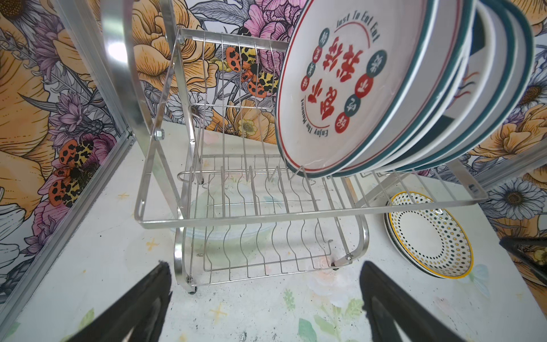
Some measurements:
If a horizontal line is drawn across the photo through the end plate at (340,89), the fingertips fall below it.
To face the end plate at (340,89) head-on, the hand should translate 2.9 inches to the right and 2.6 inches up.
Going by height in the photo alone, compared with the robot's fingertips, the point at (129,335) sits lower.
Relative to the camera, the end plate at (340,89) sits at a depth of 7.2 inches.
